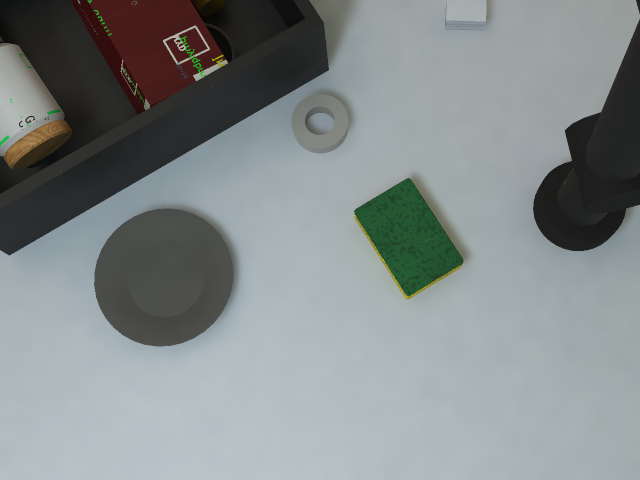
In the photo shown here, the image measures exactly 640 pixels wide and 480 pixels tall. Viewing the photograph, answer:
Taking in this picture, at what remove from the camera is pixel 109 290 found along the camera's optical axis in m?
1.053

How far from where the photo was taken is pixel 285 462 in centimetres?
101.6

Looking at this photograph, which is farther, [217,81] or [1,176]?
[1,176]

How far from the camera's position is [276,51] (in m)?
0.992

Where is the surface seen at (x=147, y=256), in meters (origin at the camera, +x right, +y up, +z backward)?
(-0.183, -0.017, -1.068)

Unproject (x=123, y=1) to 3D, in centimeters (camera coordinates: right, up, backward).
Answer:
(-19.7, 23.9, -101.1)

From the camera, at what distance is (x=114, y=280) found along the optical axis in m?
1.057

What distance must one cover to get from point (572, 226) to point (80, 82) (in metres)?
0.554

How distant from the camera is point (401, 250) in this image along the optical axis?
1.032m

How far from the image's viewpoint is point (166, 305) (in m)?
1.055

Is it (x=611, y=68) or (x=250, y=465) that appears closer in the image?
(x=250, y=465)

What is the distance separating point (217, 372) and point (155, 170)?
0.230 metres

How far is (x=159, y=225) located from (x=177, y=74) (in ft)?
0.537

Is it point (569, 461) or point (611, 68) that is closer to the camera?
point (569, 461)

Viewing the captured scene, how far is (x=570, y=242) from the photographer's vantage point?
1.020 metres

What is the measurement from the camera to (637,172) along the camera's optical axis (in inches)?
33.28

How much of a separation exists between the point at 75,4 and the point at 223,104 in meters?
0.190
